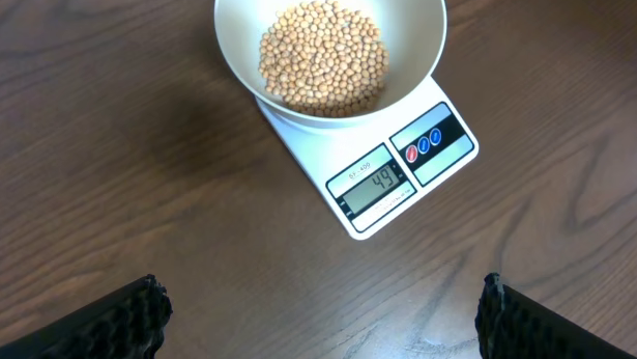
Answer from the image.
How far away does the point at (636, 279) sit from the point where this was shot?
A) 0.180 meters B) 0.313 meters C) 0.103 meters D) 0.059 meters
B
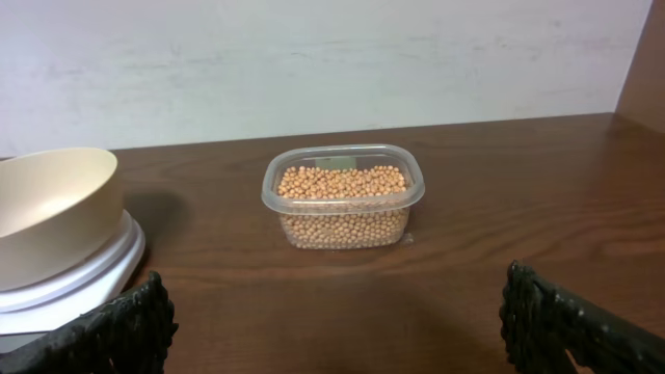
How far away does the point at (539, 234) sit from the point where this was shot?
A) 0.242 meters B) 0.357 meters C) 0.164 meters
B
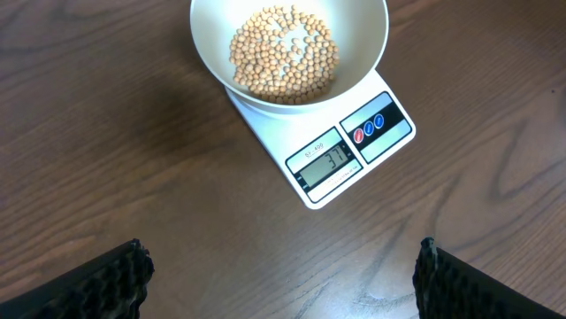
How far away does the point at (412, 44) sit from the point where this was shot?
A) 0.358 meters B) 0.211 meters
A
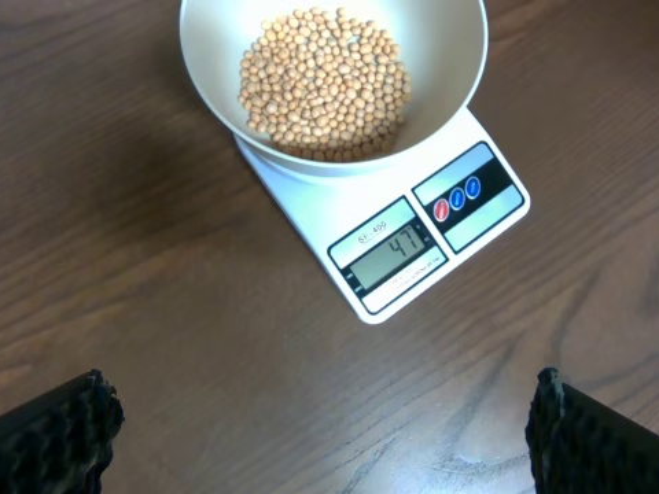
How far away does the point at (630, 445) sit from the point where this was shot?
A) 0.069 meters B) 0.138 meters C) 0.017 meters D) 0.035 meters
A
